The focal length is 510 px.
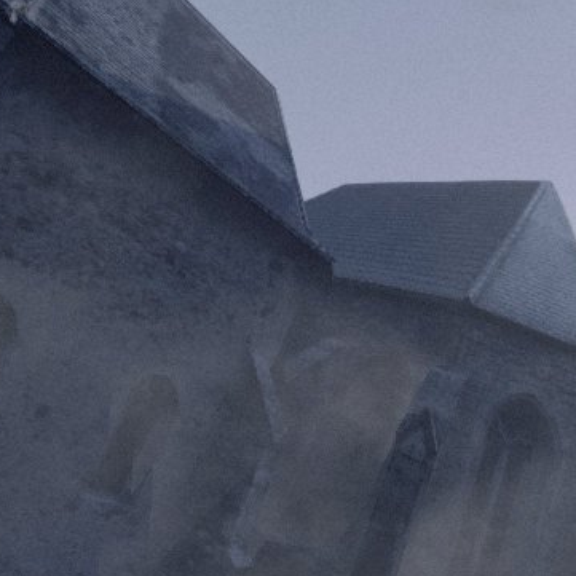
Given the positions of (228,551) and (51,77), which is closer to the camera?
(51,77)

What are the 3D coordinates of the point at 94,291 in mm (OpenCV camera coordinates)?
(-2805, 11, 7280)

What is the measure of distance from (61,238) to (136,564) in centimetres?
526

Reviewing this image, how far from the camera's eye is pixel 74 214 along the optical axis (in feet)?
22.6

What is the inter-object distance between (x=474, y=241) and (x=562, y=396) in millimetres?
3723

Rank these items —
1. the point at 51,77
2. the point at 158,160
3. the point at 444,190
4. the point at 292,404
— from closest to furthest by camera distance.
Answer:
1. the point at 51,77
2. the point at 158,160
3. the point at 292,404
4. the point at 444,190

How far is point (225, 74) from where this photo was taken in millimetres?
10838

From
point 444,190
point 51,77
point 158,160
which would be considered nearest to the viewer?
point 51,77

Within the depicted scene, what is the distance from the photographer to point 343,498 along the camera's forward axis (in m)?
10.2

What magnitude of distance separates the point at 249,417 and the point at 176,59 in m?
6.56

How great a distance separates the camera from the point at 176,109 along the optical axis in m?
8.00

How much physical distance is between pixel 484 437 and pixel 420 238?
191 inches

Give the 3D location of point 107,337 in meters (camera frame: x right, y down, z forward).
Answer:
(-2.68, 0.69, 7.52)

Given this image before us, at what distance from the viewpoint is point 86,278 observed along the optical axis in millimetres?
7169

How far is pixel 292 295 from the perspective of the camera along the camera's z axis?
11198mm

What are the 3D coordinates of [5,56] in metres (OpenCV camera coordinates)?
(-3.61, -2.96, 5.99)

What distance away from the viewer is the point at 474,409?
30.5ft

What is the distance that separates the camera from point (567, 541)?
877 centimetres

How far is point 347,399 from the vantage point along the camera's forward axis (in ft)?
35.3

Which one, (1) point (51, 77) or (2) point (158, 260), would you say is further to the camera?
(2) point (158, 260)

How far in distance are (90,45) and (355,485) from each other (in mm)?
8833

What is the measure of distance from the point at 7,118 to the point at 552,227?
36.7 ft
